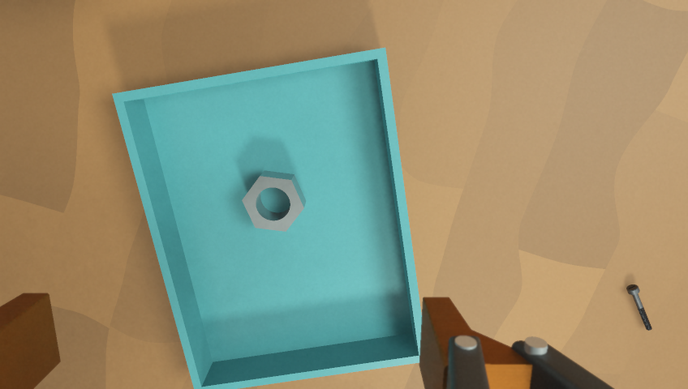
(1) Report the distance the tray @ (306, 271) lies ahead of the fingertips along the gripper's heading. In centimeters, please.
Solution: About 11.1 cm along the axis.
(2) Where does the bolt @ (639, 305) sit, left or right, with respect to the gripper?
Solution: Pretty sure it's right.
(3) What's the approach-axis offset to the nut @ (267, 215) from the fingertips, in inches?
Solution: 4.0 in along the approach axis.
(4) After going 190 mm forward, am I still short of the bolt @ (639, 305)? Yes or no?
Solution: No
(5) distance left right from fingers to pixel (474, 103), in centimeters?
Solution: Just about 9.1 cm right.
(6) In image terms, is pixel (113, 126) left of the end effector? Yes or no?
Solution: Yes
